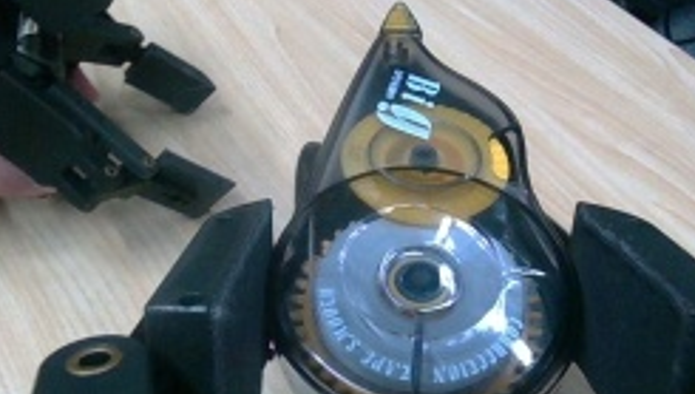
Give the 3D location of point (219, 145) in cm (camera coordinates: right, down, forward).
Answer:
(-6.6, -2.6, 32.3)

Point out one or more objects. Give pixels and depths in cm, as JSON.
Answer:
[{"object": "tape dispenser", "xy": [418, 267], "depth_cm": 8.9}]

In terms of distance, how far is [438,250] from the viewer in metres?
0.09

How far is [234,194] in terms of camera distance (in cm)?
30.3

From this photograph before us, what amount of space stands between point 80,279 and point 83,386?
21.8cm

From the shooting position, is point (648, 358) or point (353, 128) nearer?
point (648, 358)

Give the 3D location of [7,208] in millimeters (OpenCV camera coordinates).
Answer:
(-155, 5, 282)

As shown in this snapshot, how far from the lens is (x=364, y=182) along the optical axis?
3.79 inches

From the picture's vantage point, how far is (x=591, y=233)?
0.09m

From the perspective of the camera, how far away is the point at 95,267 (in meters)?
0.27

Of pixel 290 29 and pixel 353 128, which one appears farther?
pixel 290 29

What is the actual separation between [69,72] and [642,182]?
301 mm

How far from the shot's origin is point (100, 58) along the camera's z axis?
29.5cm

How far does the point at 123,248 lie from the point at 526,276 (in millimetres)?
225

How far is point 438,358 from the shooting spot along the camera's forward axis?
0.277 feet

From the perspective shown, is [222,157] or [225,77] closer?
[222,157]

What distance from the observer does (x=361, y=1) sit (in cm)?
42.7

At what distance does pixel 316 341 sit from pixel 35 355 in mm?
196
